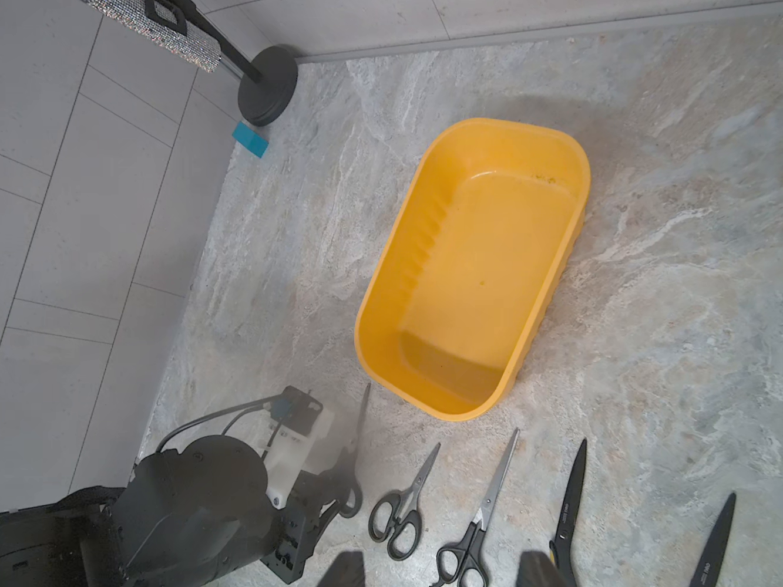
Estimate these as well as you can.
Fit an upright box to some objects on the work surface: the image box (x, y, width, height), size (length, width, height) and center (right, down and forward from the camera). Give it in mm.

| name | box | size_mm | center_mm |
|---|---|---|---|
| yellow plastic bin | [355, 119, 235, 302] | [258, 176, 60] | [80, -14, 392] |

